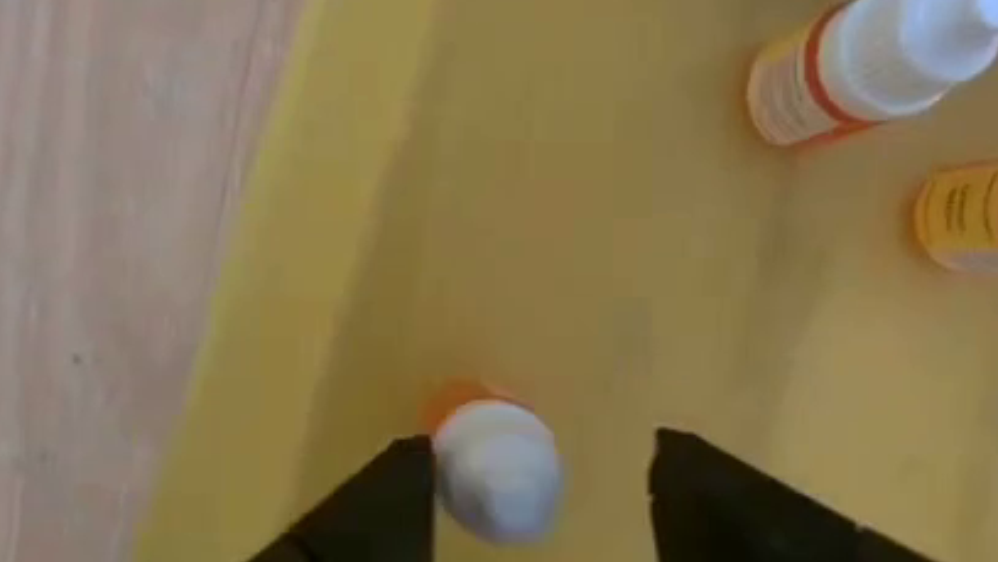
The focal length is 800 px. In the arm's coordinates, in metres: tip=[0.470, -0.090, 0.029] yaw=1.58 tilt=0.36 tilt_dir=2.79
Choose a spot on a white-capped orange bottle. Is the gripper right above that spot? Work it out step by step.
White-capped orange bottle: pixel (494, 467)
Spot straight below the gripper: (535, 453)
Offset right in the picture ≈ -0.007 m
Offset up in the picture ≈ 0.000 m
Picture right, in the arm's axes = (cos(yaw), sin(yaw)) = (cos(1.58), sin(1.58)) = (-0.009, 1.000)
Picture up, in the arm's axes = (-sin(yaw), cos(yaw)) = (-1.000, -0.009)
Move = offset right × picture right + offset up × picture up = -0.007 × (-0.009, 1.000) + 0.000 × (-1.000, -0.009) = (0.000, -0.007) m
Target = tip + move = (0.470, -0.090) + (0.000, -0.007) = (0.470, -0.097) m
Length of the move = √(0.000² + (-0.007)²) = 0.007 m
Lined up (within 0.02 m)? 0.007 < 0.02, so yes
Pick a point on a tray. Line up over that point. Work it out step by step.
Tray: pixel (702, 185)
Spot straight below the gripper: (535, 453)
Offset right in the picture ≈ 0.036 m
Offset up in the picture ≈ 0.042 m
Picture right, in the arm's axes = (cos(yaw), sin(yaw)) = (cos(1.58), sin(1.58)) = (-0.009, 1.000)
Picture up, in the arm's axes = (-sin(yaw), cos(yaw)) = (-1.000, -0.009)
Move = offset right × picture right + offset up × picture up = 0.036 × (-0.009, 1.000) + 0.042 × (-1.000, -0.009) = (-0.042, 0.036) m
Target = tip + move = (0.470, -0.090) + (-0.042, 0.036) = (0.428, -0.054) m
Length of the move = √((-0.042)² + 0.036²) = 0.055 m
Already lined up (within 0.02 m)? 0.055 ≥ 0.02, so no
